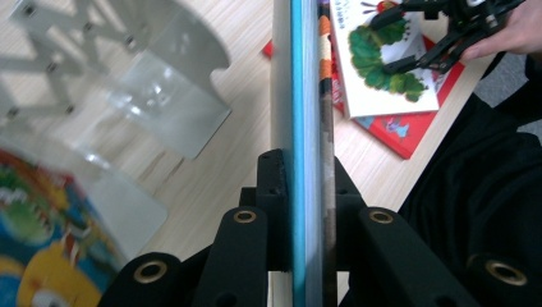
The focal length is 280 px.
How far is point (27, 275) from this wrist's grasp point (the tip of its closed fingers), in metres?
0.207

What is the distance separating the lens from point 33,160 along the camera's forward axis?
27.8cm

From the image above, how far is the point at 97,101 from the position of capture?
34.1cm

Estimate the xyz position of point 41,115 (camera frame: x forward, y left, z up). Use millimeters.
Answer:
(267, 223, 37)

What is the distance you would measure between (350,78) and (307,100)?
315 millimetres

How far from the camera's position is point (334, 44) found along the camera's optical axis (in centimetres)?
37.6

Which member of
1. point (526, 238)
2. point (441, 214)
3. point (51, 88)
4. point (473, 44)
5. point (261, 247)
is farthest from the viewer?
point (441, 214)

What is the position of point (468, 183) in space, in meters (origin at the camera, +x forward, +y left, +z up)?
(0.421, -0.302, -0.046)

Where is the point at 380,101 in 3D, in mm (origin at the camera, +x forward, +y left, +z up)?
(362, -143, 68)

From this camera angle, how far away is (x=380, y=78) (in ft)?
1.206

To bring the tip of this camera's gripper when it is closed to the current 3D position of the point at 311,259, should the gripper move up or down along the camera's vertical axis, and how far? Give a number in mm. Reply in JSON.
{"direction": "down", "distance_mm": 18}

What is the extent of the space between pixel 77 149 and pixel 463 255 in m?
0.528

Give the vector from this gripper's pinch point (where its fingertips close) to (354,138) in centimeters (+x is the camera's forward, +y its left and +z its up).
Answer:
(26.5, -10.4, 2.8)

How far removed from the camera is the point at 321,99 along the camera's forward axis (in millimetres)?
74

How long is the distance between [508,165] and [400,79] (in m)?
0.210

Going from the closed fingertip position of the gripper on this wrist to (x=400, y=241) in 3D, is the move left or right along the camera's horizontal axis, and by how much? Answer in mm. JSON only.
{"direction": "right", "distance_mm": 20}

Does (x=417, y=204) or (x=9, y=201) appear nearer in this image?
(x=9, y=201)

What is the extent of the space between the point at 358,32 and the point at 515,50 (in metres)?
0.178

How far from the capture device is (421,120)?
383 mm

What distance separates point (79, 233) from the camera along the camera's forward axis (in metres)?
0.269

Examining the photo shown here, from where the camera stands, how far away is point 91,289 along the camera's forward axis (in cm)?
23.5

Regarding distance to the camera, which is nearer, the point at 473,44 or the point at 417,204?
the point at 473,44

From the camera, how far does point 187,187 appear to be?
0.341m

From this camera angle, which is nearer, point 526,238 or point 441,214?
point 526,238

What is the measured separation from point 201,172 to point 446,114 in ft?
1.170

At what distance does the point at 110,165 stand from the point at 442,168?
1.588ft

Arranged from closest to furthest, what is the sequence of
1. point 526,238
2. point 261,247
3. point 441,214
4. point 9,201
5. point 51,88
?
point 261,247
point 9,201
point 51,88
point 526,238
point 441,214
